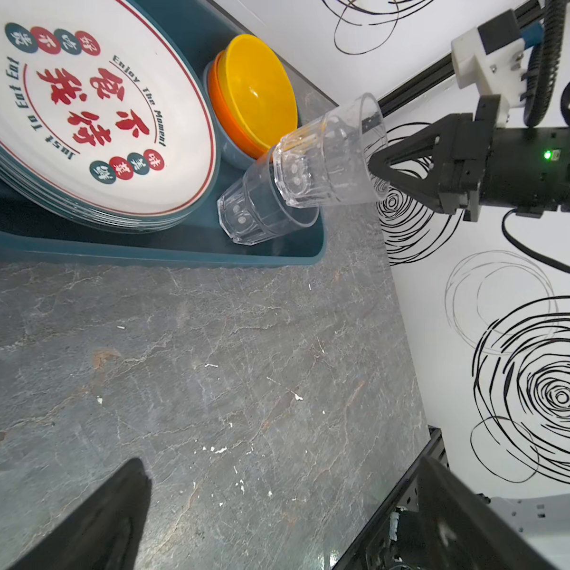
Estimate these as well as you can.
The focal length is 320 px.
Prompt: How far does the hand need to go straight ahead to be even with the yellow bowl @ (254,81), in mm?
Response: Roughly 375 millimeters.

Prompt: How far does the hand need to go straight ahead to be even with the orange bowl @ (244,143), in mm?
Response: Roughly 309 millimeters.

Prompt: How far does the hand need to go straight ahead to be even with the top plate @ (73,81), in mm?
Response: Roughly 226 millimeters.

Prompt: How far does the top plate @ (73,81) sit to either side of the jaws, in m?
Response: Close to 0.158 meters left.

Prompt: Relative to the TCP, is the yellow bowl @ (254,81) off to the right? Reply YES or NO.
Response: NO

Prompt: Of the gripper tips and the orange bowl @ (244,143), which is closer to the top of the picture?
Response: The orange bowl @ (244,143) is nearer the top of the picture than the gripper tips.

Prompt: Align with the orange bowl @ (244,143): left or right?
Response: Left, that's it.

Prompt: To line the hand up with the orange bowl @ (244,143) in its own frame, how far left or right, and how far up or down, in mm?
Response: It's 38 millimeters left and 65 millimeters up in the gripper's frame.

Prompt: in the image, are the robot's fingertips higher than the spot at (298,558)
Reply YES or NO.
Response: YES.

